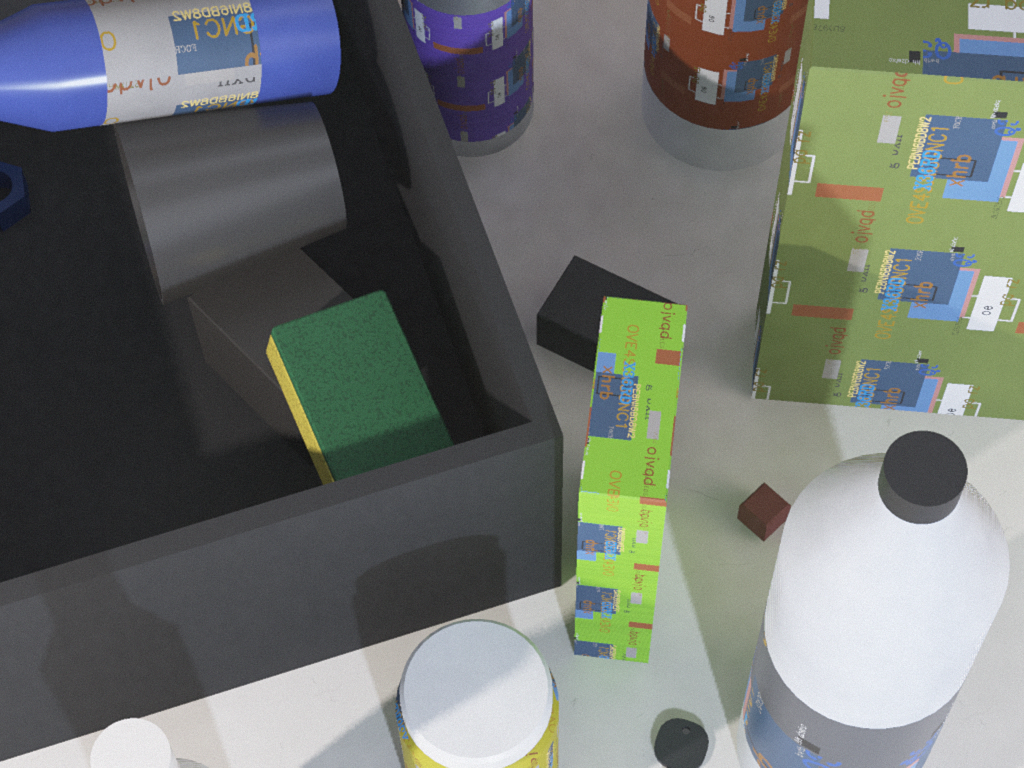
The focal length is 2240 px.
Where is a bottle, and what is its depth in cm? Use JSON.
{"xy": [873, 611], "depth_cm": 83.7}
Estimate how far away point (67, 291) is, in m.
1.193
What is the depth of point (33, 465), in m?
1.145
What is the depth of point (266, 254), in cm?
108.5
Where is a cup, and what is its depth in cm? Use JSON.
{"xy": [228, 190], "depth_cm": 105.7}
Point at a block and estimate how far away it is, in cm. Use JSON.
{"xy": [763, 511], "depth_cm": 111.1}
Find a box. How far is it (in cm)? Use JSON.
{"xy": [626, 476], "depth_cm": 93.1}
